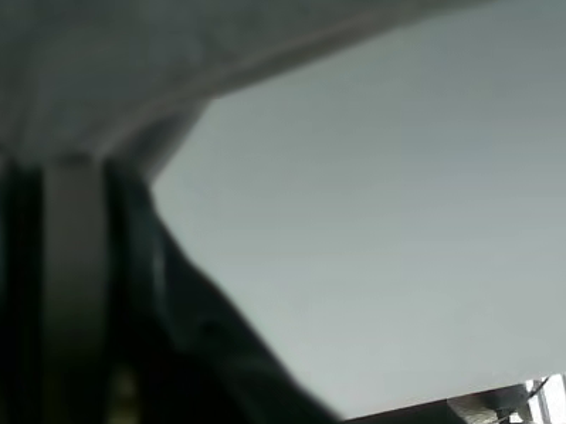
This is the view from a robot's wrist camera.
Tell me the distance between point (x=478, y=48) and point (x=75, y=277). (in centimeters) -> Somewhere around 15.0 centimeters.
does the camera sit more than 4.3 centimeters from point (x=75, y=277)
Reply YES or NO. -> YES
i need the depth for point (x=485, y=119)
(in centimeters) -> About 21.8 centimeters from the camera.
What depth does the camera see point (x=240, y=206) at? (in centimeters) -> About 21.5 centimeters.
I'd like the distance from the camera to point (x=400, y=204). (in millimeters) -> Roughly 220 millimeters.
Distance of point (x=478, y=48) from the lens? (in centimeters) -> Depth: 21.4 centimeters.
